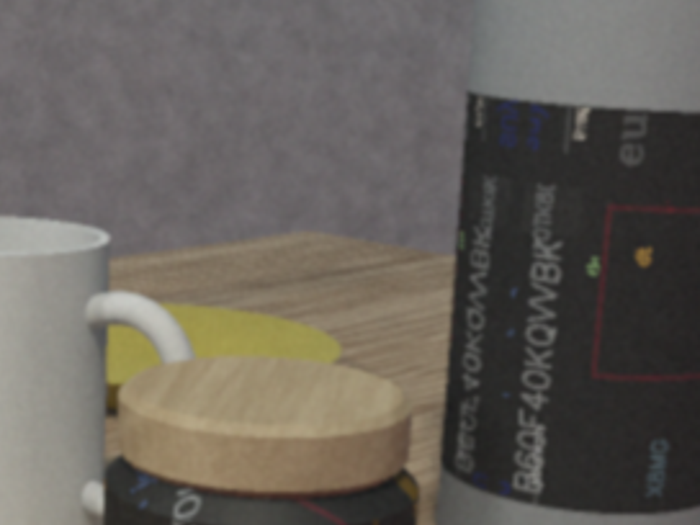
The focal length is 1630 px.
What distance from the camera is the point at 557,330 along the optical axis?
46.2 cm

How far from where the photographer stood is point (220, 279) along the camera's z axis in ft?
3.334

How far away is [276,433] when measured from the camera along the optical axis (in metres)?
0.316

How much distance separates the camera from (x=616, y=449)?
0.464 m

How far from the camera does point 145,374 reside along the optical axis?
35.2 centimetres

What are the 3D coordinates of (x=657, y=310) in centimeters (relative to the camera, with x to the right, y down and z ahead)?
(8.6, 1.4, 45.8)

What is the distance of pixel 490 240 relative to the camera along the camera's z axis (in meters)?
0.473

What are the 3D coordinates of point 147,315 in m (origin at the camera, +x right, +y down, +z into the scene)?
(-0.059, 0.016, 0.479)

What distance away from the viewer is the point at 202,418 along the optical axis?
31.9 centimetres

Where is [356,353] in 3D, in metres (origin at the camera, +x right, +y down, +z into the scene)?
(0.003, 0.047, 0.832)

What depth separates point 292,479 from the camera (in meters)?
0.318

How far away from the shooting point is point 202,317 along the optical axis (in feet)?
2.681
